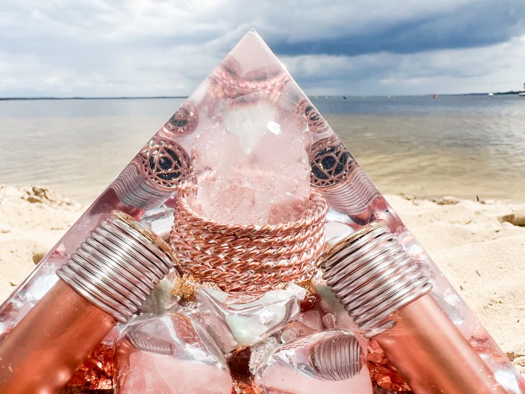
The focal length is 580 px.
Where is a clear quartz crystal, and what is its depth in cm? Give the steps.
Location: (252, 164)
Endpoints: (242, 223), (264, 99)
Span in pixels = sqrt((264 - 242)^2 + (223 - 99)^2) = 126 px
True span: about 2.3 cm
Distance = focal length * true span / span in pixels = 580 * 2.3 / 126 = 10.6 cm
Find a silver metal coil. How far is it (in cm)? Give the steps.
Location: (117, 265)
Endpoints: (77, 291), (159, 238)
Span in pixels = sqrt((159 - 77)^2 + (291 - 238)^2) = 98 px
True span: about 1.5 cm
Distance = focal length * true span / span in pixels = 580 * 1.5 / 98 = 8.9 cm
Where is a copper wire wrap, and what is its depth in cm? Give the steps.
Location: (248, 247)
Endpoints: (175, 248), (323, 247)
Span in pixels = sqrt((323 - 175)^2 + (248 - 247)^2) = 148 px
True span: about 2.4 cm
Distance = focal length * true span / span in pixels = 580 * 2.4 / 148 = 9.4 cm
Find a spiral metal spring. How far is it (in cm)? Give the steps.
Location: (372, 277)
Endpoints: (351, 234), (390, 324)
Span in pixels = sqrt((390 - 351)^2 + (324 - 234)^2) = 98 px
True span: about 1.5 cm
Distance = focal length * true span / span in pixels = 580 * 1.5 / 98 = 8.9 cm
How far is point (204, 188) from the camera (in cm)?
10.3
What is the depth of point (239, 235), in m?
0.090
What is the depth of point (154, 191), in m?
0.108
